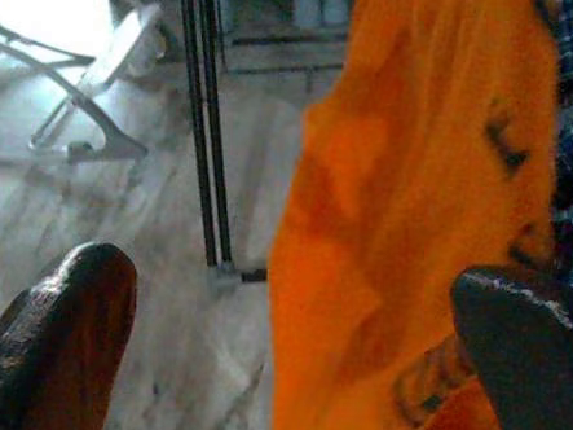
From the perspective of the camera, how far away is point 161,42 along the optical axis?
4.019 ft

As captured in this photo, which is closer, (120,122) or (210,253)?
(210,253)

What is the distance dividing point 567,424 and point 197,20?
0.71 metres

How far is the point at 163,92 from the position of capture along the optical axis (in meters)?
1.22

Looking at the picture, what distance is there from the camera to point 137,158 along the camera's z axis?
106.5 centimetres

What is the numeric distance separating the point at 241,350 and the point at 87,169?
0.52 metres

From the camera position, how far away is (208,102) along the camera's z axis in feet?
2.39

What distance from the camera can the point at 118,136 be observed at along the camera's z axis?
967 millimetres

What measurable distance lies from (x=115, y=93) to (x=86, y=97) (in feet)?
1.00

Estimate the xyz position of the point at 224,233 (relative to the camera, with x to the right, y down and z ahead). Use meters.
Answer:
(-0.098, 0.030, 0.821)

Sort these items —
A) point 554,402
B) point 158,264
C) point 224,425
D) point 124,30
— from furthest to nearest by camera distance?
1. point 124,30
2. point 158,264
3. point 224,425
4. point 554,402

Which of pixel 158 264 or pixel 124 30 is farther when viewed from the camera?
pixel 124 30

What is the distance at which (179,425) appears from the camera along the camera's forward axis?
72.4cm

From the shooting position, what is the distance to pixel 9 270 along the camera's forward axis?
0.88m

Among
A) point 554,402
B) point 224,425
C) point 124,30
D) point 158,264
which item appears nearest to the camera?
point 554,402

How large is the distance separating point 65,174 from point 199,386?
21.23 inches

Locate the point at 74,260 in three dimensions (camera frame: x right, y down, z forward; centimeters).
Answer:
(-3.5, 0.7, 8.3)

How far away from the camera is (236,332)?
2.695 feet

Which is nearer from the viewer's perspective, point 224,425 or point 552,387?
point 552,387

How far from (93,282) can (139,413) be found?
73.4cm

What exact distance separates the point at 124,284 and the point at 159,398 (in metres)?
0.72

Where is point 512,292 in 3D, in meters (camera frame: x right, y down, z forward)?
(0.035, 0.012, 0.082)

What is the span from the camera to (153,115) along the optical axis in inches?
45.80
